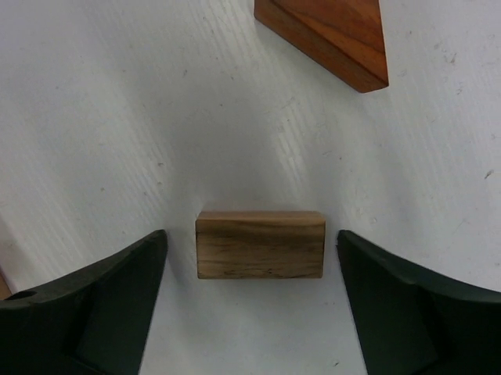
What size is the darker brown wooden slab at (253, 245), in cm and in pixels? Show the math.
Real size ~ 5.9 cm
Endpoints: (196, 245), (323, 245)
Size in pixels = 323 - 196 = 127 px
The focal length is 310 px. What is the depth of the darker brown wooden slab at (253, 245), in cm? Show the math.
Depth = focal length * real size / size in pixels = 310 * 5.9 / 127 = 14.4 cm
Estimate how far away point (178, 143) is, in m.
0.146
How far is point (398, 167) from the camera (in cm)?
15.0
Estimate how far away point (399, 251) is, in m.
0.159
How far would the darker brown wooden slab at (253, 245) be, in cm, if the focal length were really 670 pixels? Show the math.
Depth = focal length * real size / size in pixels = 670 * 5.9 / 127 = 31.1 cm
